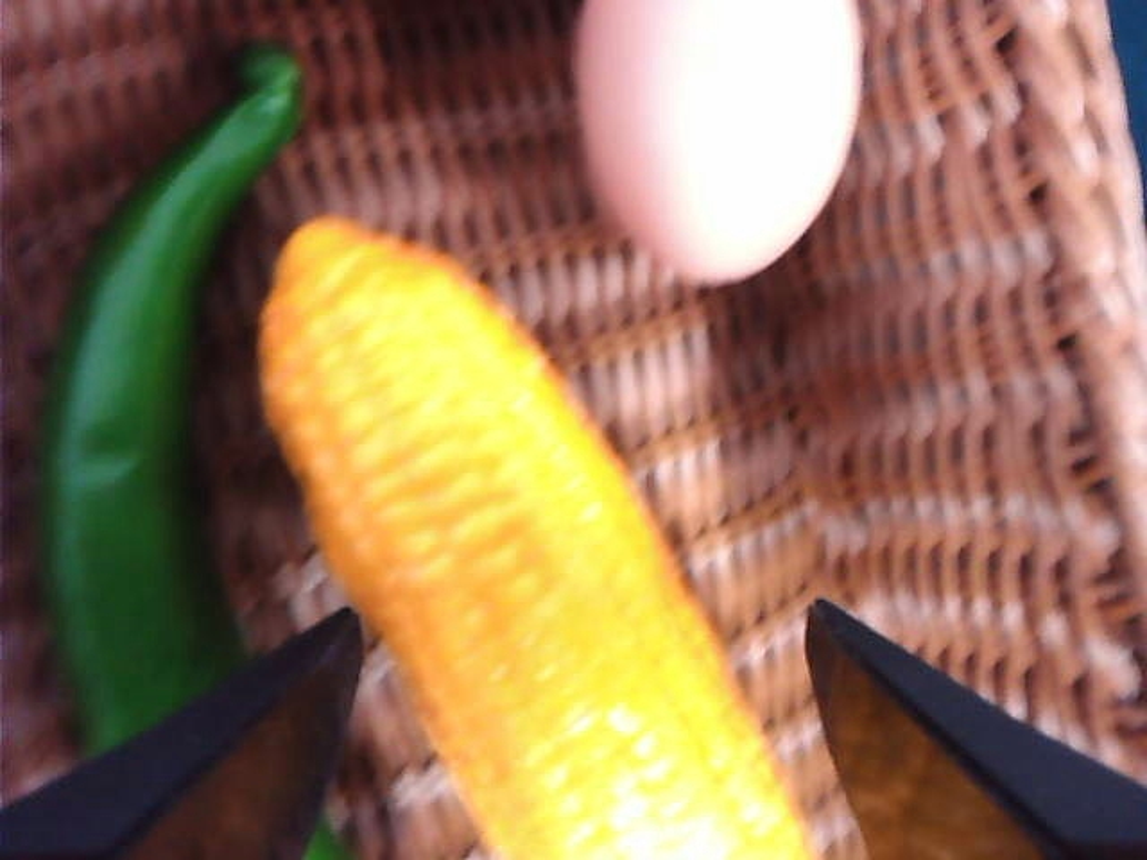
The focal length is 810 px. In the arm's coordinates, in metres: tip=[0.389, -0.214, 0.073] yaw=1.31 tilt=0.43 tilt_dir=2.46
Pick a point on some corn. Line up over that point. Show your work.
Corn: pixel (522, 593)
Spot straight below the gripper: (593, 626)
Error right in the picture ≈ -0.012 m
Error up in the picture ≈ 0.007 m
Picture right, in the arm's axes = (cos(yaw), sin(yaw)) = (cos(1.31), sin(1.31)) = (0.258, 0.966)
Picture up, in the arm's axes = (-sin(yaw), cos(yaw)) = (-0.966, 0.258)
Move = error right × picture right + error up × picture up = -0.012 × (0.258, 0.966) + 0.007 × (-0.966, 0.258) = (-0.010, -0.010) m
New position = tip + move = (0.389, -0.214) + (-0.010, -0.010) = (0.379, -0.224) m
Length of the move = √((-0.010)² + (-0.010)²) = 0.014 m
Lined up already (within 0.02 m)? 0.014 < 0.02, so yes
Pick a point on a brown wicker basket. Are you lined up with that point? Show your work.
Brown wicker basket: pixel (932, 466)
Spot straight below the gripper: (593, 626)
Error right in the picture ≈ 0.062 m
Error up in the picture ≈ 0.024 m
Picture right, in the arm's axes = (cos(yaw), sin(yaw)) = (cos(1.31), sin(1.31)) = (0.258, 0.966)
Picture up, in the arm's axes = (-sin(yaw), cos(yaw)) = (-0.966, 0.258)
Move = error right × picture right + error up × picture up = 0.062 × (0.258, 0.966) + 0.024 × (-0.966, 0.258) = (-0.007, 0.066) m
New position = tip + move = (0.389, -0.214) + (-0.007, 0.066) = (0.382, -0.148) m
Length of the move = √((-0.007)² + 0.066²) = 0.066 m
Lined up (within 0.02 m)? 0.066 ≥ 0.02, so no
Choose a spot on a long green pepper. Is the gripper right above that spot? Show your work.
Long green pepper: pixel (126, 450)
Spot straight below the gripper: (593, 626)
Error right in the picture ≈ -0.067 m
Error up in the picture ≈ 0.027 m
Picture right, in the arm's axes = (cos(yaw), sin(yaw)) = (cos(1.31), sin(1.31)) = (0.258, 0.966)
Picture up, in the arm's axes = (-sin(yaw), cos(yaw)) = (-0.966, 0.258)
Move = error right × picture right + error up × picture up = -0.067 × (0.258, 0.966) + 0.027 × (-0.966, 0.258) = (-0.043, -0.058) m
New position = tip + move = (0.389, -0.214) + (-0.043, -0.058) = (0.346, -0.272) m
Length of the move = √((-0.043)² + (-0.058)²) = 0.072 m
Lined up (within 0.02 m)? 0.072 ≥ 0.02, so no
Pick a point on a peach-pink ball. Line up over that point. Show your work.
Peach-pink ball: pixel (717, 126)
Spot straight below the gripper: (593, 626)
Error right in the picture ≈ 0.017 m
Error up in the picture ≈ 0.075 m
Picture right, in the arm's axes = (cos(yaw), sin(yaw)) = (cos(1.31), sin(1.31)) = (0.258, 0.966)
Picture up, in the arm's axes = (-sin(yaw), cos(yaw)) = (-0.966, 0.258)
Move = error right × picture right + error up × picture up = 0.017 × (0.258, 0.966) + 0.075 × (-0.966, 0.258) = (-0.068, 0.036) m
New position = tip + move = (0.389, -0.214) + (-0.068, 0.036) = (0.321, -0.178) m
Length of the move = √((-0.068)² + 0.036²) = 0.077 m
Lined up already (within 0.02 m)? 0.077 ≥ 0.02, so no
